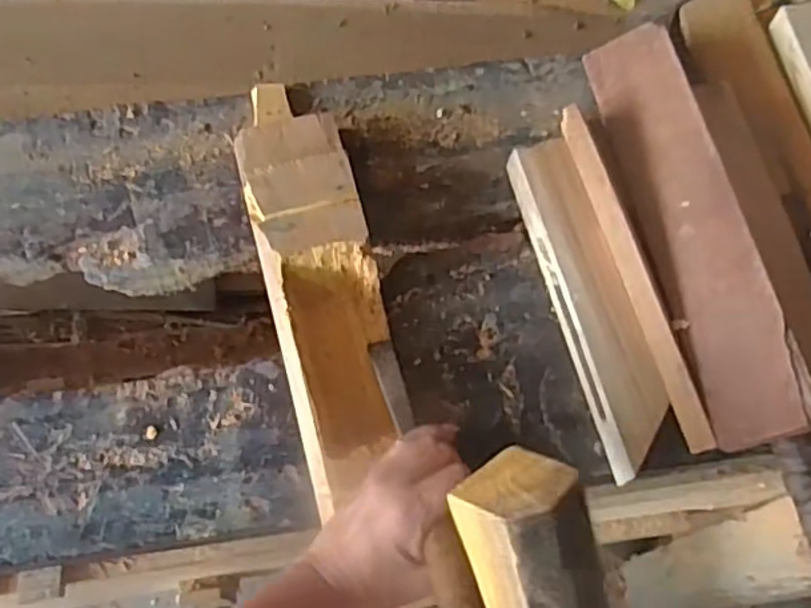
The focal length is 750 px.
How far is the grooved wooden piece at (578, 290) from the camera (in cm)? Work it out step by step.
Edge pixels: (536, 143), (646, 455)
Actual span ~ 26.4 cm
Apparent span = sqrt((646 - 536)**2 + (455 - 143)**2) = 331 px
Depth = focal length * actual span / apparent span = 750 * 26.4 / 331 = 59.8 cm
